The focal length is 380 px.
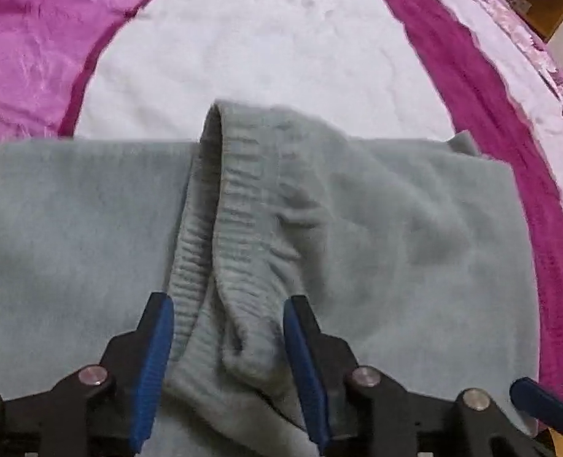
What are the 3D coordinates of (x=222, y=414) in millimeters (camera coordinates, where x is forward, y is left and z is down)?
(120, 19, 66)

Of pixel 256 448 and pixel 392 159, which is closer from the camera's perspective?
pixel 256 448

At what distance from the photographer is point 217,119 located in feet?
0.515

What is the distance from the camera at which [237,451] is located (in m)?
0.122

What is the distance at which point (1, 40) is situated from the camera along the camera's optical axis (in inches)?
7.07

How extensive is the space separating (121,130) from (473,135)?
299mm

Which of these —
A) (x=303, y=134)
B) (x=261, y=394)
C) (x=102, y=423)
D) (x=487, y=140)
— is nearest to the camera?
(x=102, y=423)

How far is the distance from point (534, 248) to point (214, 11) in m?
0.344

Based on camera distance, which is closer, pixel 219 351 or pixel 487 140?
pixel 219 351

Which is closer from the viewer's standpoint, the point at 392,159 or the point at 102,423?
the point at 102,423

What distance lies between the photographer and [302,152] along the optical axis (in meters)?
0.159

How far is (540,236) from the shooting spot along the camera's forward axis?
0.283 meters

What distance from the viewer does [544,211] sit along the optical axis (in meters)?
0.306

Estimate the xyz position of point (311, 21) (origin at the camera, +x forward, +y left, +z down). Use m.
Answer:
(0.326, -0.035, -0.200)

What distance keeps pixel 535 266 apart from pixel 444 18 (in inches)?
17.09

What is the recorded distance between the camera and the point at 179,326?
132 mm

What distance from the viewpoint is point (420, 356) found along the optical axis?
0.166m

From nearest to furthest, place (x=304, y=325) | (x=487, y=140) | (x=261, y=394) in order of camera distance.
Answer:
(x=304, y=325) < (x=261, y=394) < (x=487, y=140)

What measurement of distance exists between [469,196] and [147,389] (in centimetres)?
21.1

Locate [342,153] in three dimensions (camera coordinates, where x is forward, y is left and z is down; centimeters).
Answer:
(17.2, -2.9, -3.4)

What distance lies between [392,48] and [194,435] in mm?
379

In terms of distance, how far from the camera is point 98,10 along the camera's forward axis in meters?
0.234

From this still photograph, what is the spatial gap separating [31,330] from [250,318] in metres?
0.083
